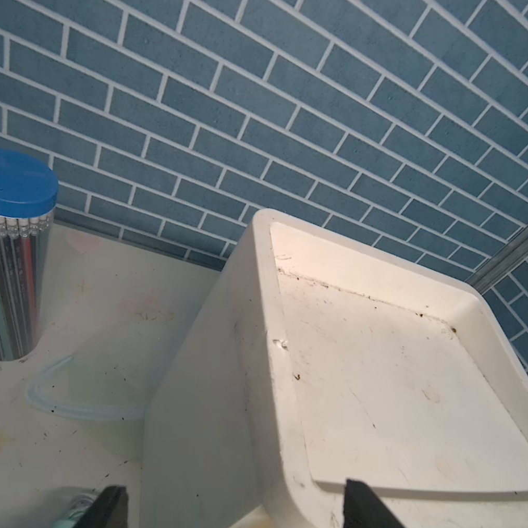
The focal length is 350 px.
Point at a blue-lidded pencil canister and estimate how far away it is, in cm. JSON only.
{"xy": [7, 183], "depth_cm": 27.2}
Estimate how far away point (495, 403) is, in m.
0.292
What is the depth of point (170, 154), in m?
0.527
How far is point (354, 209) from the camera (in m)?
0.628
